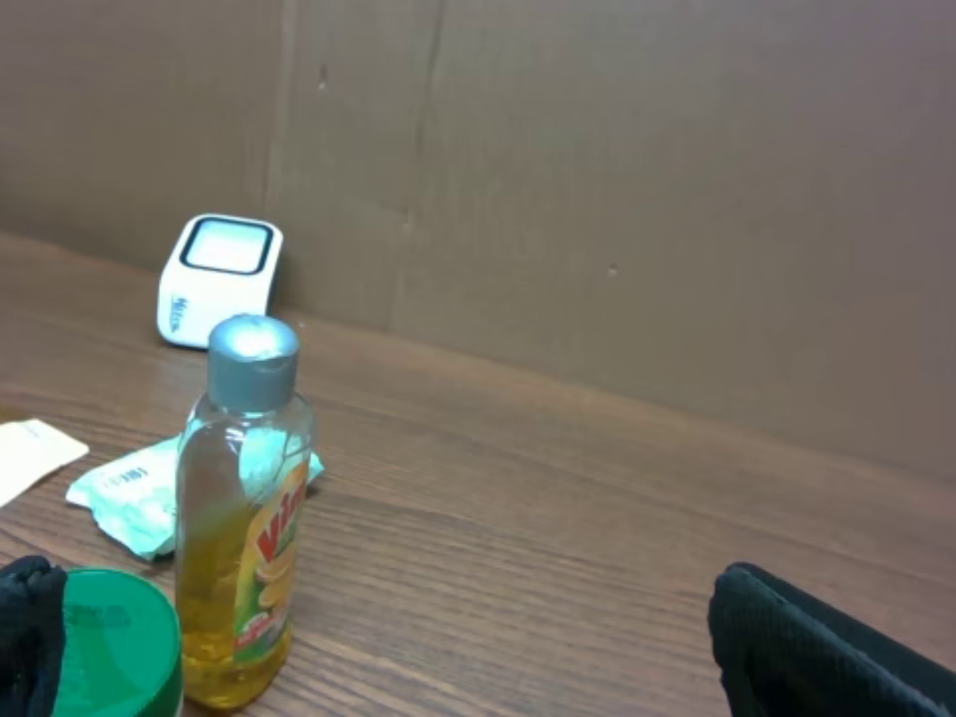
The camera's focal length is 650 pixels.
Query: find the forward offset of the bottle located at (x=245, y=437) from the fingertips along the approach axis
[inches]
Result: ~4.7in
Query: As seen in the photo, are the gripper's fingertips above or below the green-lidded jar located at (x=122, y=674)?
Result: Above
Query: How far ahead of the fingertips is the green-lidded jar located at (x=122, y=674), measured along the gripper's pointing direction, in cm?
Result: ~5.9cm
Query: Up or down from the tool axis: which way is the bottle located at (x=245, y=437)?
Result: Down
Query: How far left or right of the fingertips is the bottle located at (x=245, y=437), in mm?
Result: Left by 55mm
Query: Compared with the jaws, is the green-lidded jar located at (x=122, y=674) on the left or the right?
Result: Left
